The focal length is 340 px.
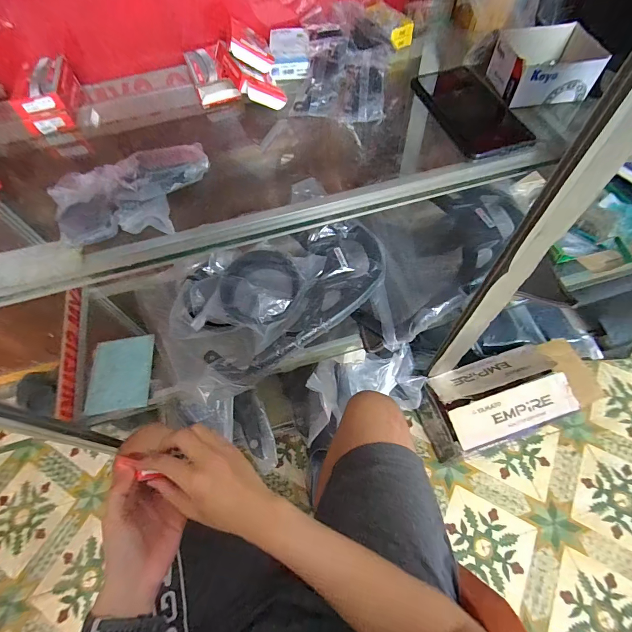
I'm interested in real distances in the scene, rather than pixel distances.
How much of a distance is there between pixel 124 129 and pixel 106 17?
23.4 cm

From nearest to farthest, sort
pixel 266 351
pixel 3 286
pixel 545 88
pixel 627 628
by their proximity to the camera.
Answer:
pixel 3 286 < pixel 545 88 < pixel 266 351 < pixel 627 628

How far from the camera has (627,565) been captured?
0.834 metres

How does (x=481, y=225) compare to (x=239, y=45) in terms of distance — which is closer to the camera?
(x=239, y=45)

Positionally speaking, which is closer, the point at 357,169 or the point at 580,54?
the point at 580,54

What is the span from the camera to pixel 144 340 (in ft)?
2.285

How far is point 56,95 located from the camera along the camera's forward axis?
1.396 ft

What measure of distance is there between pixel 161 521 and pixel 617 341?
1.252 metres

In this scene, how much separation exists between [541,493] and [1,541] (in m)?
1.465

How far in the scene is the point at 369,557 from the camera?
35.4 cm

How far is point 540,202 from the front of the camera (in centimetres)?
40.0

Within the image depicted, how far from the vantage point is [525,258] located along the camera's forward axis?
0.476 m

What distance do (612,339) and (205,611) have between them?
1221 mm

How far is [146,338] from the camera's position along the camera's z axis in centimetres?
69.9

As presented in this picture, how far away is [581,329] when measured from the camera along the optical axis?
1040 mm

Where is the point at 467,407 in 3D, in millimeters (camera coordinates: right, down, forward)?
(364, 220, 825)

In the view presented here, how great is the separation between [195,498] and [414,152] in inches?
28.55

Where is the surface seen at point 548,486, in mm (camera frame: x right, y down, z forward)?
(624, 459, 923)

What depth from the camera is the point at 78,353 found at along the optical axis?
70.7cm

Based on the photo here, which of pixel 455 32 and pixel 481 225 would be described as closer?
pixel 455 32

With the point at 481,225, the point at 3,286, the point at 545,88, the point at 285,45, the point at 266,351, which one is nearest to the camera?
the point at 3,286

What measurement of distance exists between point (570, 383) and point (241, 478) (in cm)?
86.9

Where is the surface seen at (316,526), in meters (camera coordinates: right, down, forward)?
(0.000, 0.226, 0.368)
